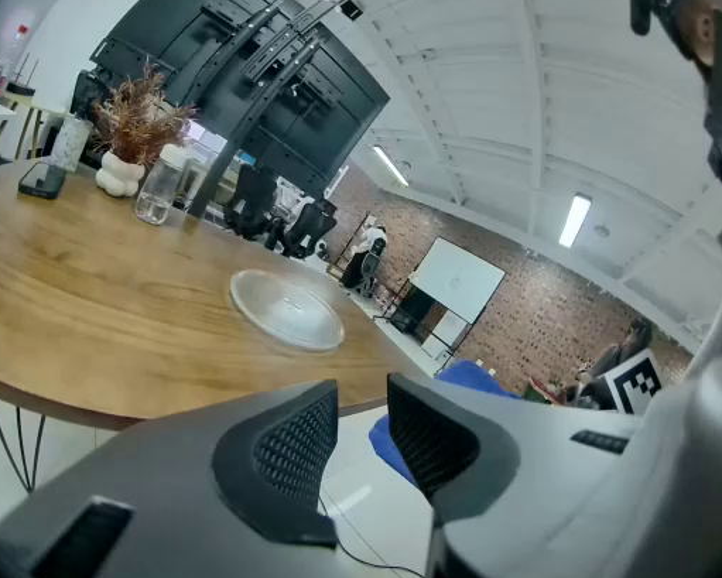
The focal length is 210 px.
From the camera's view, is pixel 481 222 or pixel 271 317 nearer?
pixel 271 317

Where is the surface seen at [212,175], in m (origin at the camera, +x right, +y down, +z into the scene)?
(-0.515, -0.383, 0.592)

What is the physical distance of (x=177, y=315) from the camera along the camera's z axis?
220 mm

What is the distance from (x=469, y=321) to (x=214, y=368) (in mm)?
3012

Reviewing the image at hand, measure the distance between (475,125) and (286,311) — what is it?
9.850 feet

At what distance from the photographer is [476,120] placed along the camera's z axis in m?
1.90

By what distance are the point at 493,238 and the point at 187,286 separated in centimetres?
420.4

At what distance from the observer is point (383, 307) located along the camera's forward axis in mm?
4079

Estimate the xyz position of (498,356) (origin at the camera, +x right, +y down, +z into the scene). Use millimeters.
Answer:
(2146, 1097, 2954)

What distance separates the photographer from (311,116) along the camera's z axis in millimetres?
743

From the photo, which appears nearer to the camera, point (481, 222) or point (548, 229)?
point (548, 229)

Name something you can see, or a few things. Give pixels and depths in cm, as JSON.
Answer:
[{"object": "pale disc", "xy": [286, 308], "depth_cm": 41.4}]

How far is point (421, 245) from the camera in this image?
160.02 inches

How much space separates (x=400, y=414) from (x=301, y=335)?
291 mm

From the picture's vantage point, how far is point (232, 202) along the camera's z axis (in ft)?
6.67

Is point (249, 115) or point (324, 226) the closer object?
point (249, 115)

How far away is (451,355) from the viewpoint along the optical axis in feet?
10.36

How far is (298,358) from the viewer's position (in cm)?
31.2
